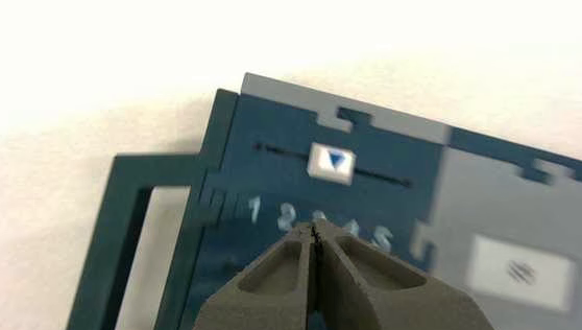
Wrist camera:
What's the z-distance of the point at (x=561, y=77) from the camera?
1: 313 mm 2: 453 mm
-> 1: 313 mm
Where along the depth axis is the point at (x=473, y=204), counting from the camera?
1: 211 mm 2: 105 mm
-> 1: 211 mm
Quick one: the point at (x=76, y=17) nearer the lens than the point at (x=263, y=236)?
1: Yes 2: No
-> 2: No
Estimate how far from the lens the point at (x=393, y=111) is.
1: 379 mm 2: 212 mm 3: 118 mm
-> 2: 212 mm
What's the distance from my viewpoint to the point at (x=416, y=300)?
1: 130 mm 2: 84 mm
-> 2: 84 mm
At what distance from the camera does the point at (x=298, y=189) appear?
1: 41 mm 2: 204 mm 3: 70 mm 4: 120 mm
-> 2: 204 mm
